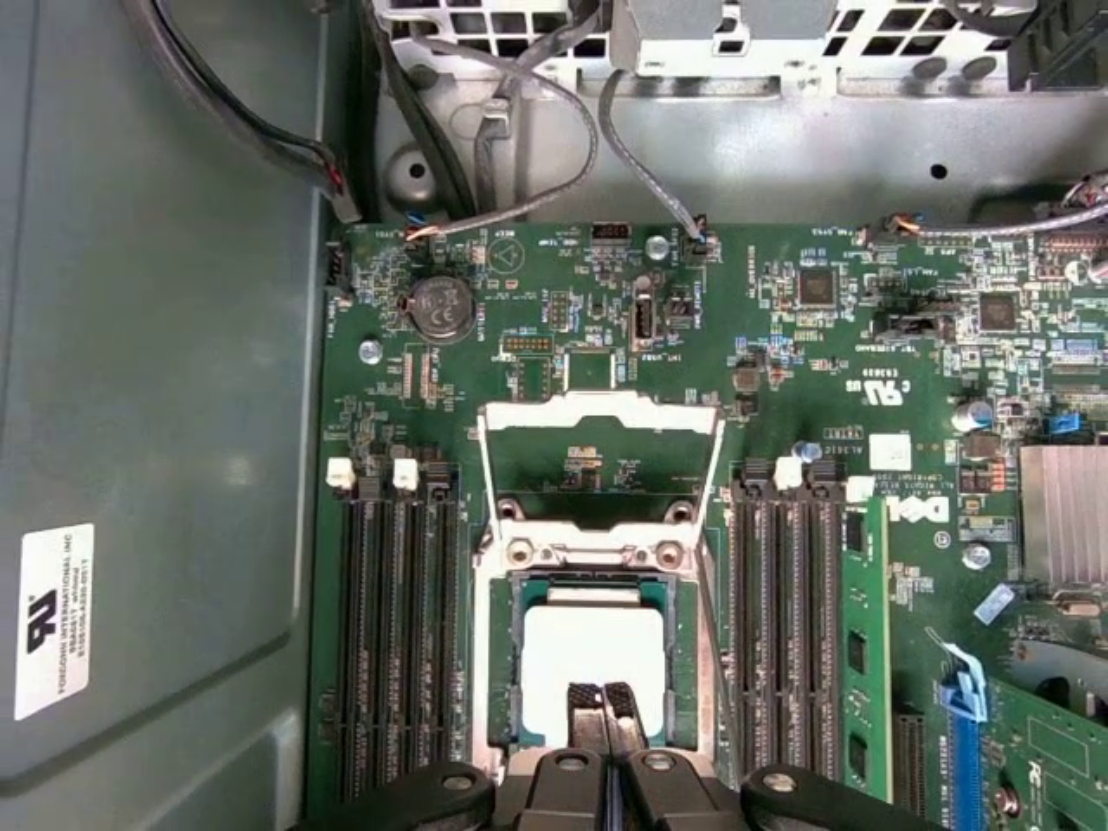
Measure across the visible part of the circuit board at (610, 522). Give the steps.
Actual size ~ 22.7 cm
Endpoints: (317, 516), (1029, 531)
Size in pixels = sqrt((1029 - 317)**2 + (531 - 516)**2) = 712 px
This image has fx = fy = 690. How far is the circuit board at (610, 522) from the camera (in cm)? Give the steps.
Distance = focal length * actual size / size in pixels = 690 * 22.7 / 712 = 22.0 cm
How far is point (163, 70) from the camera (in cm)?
13.9
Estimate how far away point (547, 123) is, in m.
0.248
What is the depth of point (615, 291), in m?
0.226
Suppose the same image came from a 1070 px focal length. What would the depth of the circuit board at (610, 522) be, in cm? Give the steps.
Distance = focal length * actual size / size in pixels = 1070 * 22.7 / 712 = 34.1 cm
